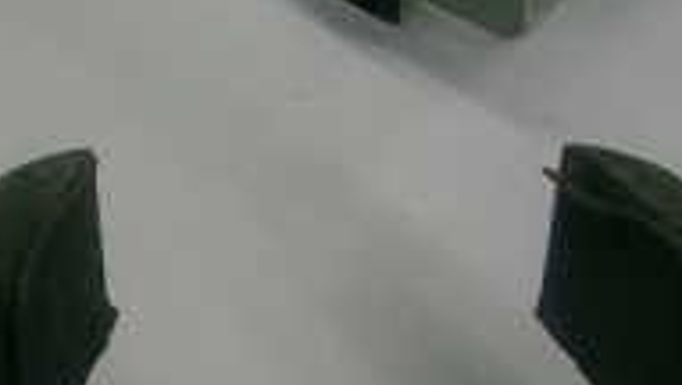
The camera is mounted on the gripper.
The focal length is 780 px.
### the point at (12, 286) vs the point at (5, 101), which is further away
The point at (5, 101) is more distant.

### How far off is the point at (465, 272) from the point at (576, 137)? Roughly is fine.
Straight line: 37mm.

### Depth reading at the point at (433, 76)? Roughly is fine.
It's roughly 176mm from the lens.

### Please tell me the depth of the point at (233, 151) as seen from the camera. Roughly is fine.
Around 176mm.

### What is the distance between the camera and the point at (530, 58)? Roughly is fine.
The depth is 174mm.

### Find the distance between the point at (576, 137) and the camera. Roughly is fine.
Roughly 160mm from the viewpoint.

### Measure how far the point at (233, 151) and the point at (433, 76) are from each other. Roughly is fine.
It comes to 48mm.

